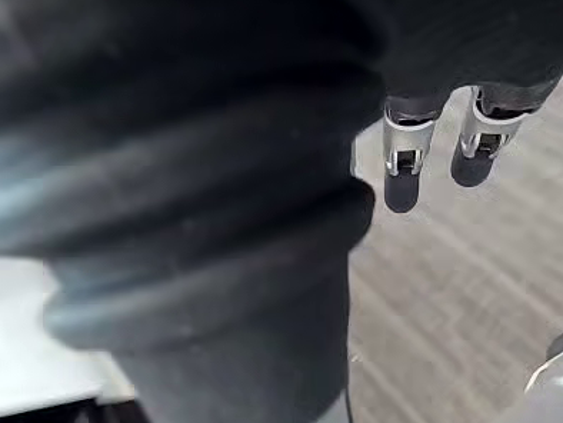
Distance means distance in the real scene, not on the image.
* **distance the spot at pixel x=250, y=87 to the spot at pixel x=133, y=326:** 0.033 meters
* **range offset the spot at pixel x=480, y=300 behind the spot at pixel x=157, y=76:** 0.545 meters
* **the spot at pixel x=250, y=87 or the spot at pixel x=499, y=216 nearer camera:** the spot at pixel x=250, y=87
* **foreground pick, the spot at pixel x=133, y=326 vs the spot at pixel x=493, y=289:** the spot at pixel x=133, y=326
